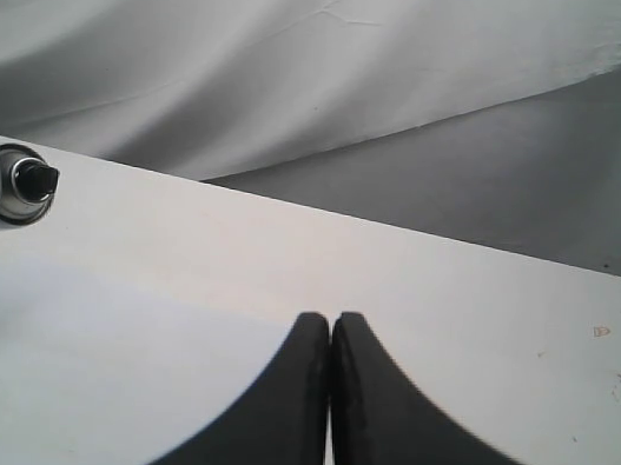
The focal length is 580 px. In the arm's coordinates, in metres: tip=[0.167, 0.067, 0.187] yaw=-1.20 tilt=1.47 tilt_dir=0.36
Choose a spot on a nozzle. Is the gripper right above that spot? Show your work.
Nozzle: at (35, 180)
Spot straight below the gripper: below the picture
Error right in the picture ≈ -0.183 m
Error up in the picture ≈ 0.271 m
Picture right, in the arm's axes = (cos(yaw), sin(yaw)) = (cos(-1.20), sin(-1.20)) = (0.362, -0.932)
Picture up, in the arm's axes = (-sin(yaw), cos(yaw)) = (0.932, 0.362)
Move = error right × picture right + error up × picture up = -0.183 × (0.362, -0.932) + 0.271 × (0.932, 0.362) = (0.186, 0.269) m
New position = tip + move = (0.167, 0.067) + (0.186, 0.269) = (0.353, 0.336) m
Distance to move = √(0.186² + 0.269²) = 0.327 m
Lined up (within 0.02 m)? 0.327 ≥ 0.02, so no
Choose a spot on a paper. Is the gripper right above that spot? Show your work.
Paper: at (123, 341)
Spot straight below the gripper: below the picture
Error right in the picture ≈ -0.141 m
Error up in the picture ≈ 0.284 m
Picture right, in the arm's axes = (cos(yaw), sin(yaw)) = (cos(-1.20), sin(-1.20)) = (0.362, -0.932)
Picture up, in the arm's axes = (-sin(yaw), cos(yaw)) = (0.932, 0.362)
Move = error right × picture right + error up × picture up = -0.141 × (0.362, -0.932) + 0.284 × (0.932, 0.362) = (0.214, 0.234) m
New position = tip + move = (0.167, 0.067) + (0.214, 0.234) = (0.381, 0.301) m
Distance to move = √(0.214² + 0.234²) = 0.317 m
Lined up (within 0.02 m)? 0.317 ≥ 0.02, so no
